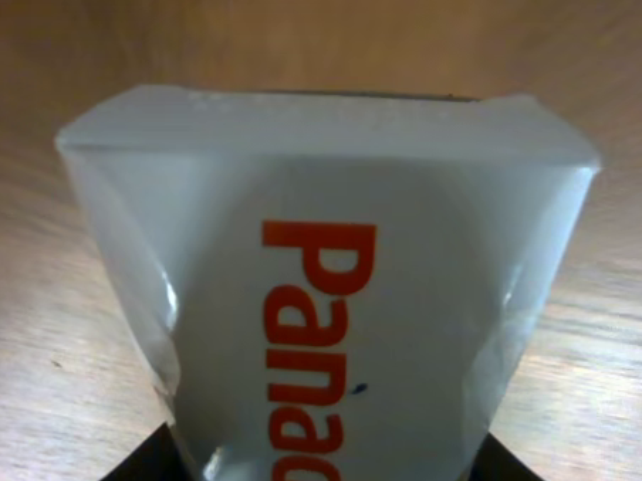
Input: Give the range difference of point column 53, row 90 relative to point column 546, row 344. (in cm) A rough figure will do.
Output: -3
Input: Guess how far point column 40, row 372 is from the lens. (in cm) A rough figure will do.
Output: 23
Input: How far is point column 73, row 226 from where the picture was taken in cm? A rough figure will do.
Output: 19
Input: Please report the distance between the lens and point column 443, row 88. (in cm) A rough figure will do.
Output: 16
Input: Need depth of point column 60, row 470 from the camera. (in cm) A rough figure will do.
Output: 25
